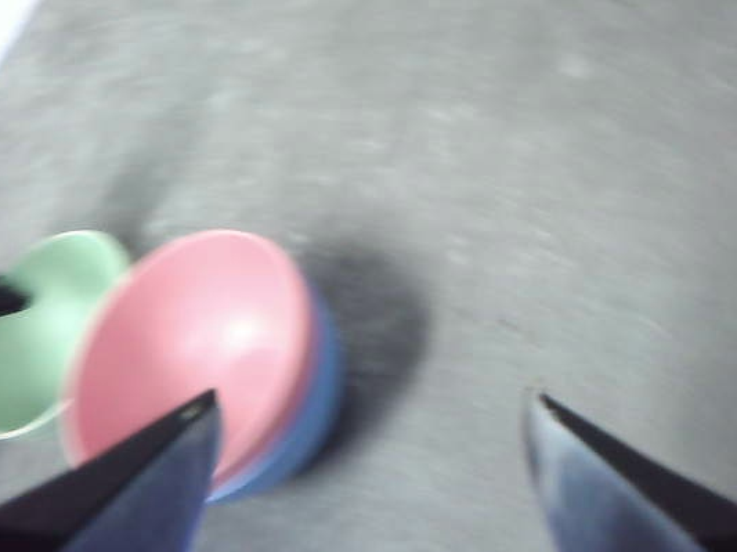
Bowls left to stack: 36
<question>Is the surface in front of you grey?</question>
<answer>Yes, it's grey.</answer>
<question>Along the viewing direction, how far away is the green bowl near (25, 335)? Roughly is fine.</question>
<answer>It's about 46 cm away.</answer>
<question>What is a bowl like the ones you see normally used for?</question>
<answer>It is normally used for holding or serving food.</answer>
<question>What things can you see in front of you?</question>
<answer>I can see a pink bowl, a blue bowl under it and a green bowl on a grey surface, along with my gripper fingers.</answer>
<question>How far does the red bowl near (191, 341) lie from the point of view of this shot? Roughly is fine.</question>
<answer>About 40 cm from the camera.</answer>
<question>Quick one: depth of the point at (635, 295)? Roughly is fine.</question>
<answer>Depth: 32 cm.</answer>
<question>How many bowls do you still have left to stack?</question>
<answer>36 bowls</answer>
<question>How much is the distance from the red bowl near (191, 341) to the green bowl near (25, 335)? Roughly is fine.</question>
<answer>~15 cm</answer>
